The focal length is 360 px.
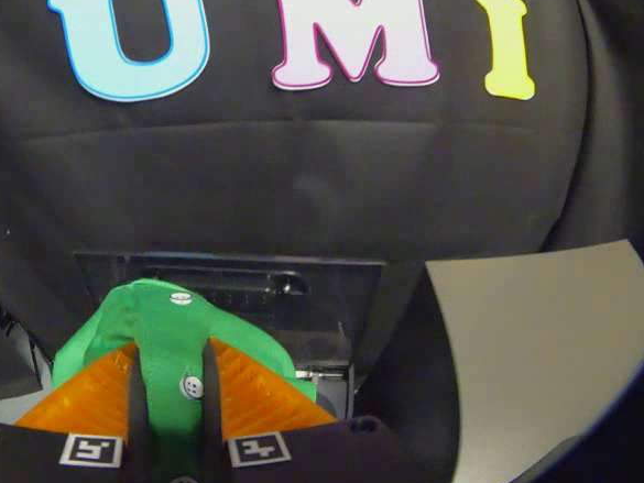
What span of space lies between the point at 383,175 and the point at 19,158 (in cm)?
80.8

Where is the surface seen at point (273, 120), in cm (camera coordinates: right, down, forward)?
(-8.2, -26.1, 64.7)

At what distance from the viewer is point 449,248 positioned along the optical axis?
3.048 ft

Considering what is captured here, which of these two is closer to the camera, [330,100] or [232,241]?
[330,100]

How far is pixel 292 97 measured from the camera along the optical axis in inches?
24.79

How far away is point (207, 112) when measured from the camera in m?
0.608

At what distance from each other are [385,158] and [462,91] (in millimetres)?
258

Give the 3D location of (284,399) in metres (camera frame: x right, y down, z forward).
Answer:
(-0.007, 0.056, 0.103)

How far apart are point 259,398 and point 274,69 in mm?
642

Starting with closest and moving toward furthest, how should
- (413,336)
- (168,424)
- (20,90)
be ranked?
(168,424)
(413,336)
(20,90)

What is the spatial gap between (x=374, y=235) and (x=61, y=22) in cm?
85.7

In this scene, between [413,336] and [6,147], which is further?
[6,147]

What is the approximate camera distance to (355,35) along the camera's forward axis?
58.6 cm

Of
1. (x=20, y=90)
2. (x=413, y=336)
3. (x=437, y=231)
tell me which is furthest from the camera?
(x=437, y=231)

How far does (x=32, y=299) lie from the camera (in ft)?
2.615

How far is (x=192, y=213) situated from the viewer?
0.724 meters

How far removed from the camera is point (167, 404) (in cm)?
10.1

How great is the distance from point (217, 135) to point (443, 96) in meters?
0.495

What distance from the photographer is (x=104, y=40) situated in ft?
1.548

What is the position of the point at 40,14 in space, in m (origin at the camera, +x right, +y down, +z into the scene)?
(-0.491, -0.504, 0.394)

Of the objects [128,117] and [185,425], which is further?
[128,117]

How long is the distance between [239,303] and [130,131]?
46.8 cm

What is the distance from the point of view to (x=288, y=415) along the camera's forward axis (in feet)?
0.311
